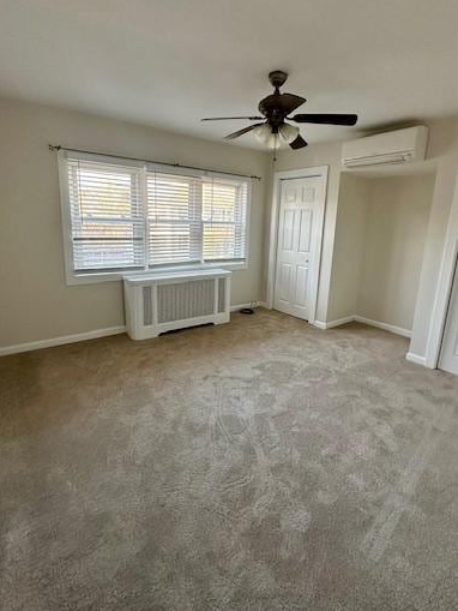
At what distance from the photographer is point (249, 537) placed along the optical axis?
1549 mm

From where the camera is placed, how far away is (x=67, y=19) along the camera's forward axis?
1614mm

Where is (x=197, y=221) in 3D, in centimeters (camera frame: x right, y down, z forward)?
(-44, -119, 419)

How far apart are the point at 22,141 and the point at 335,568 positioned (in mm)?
3985

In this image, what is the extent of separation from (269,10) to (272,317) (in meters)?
3.68

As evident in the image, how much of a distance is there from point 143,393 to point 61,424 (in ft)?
2.06

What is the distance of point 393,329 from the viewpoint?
4305mm

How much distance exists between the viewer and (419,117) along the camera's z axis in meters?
2.89

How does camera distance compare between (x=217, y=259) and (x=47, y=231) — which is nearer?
(x=47, y=231)

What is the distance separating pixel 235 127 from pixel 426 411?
3.44 m

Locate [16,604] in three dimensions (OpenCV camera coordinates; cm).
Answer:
(-80, 112, 126)

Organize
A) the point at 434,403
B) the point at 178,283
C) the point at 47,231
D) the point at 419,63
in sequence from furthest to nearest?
the point at 178,283
the point at 47,231
the point at 434,403
the point at 419,63

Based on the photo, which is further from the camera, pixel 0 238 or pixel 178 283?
pixel 178 283

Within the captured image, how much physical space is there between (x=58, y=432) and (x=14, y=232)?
6.79 ft

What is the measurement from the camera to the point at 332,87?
7.54 feet

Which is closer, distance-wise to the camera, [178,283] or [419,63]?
[419,63]

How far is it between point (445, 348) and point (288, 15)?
3.23 metres

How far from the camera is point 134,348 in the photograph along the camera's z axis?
353 centimetres

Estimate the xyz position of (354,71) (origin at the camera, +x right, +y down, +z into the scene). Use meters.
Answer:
(0.89, -1.67, 2.04)

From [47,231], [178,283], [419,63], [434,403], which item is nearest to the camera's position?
[419,63]

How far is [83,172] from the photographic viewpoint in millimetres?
3257

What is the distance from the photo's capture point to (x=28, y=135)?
2903mm

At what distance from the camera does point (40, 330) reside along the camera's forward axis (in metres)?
3.43
